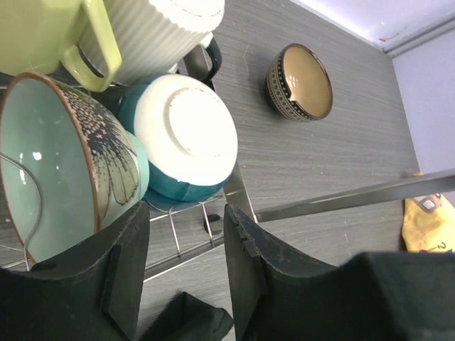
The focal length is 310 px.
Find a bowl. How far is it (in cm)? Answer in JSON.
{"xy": [298, 95], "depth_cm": 41.3}
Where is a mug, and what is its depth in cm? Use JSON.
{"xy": [20, 35], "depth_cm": 18.2}
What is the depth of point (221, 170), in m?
0.233
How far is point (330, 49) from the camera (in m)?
0.614
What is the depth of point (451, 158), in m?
0.709
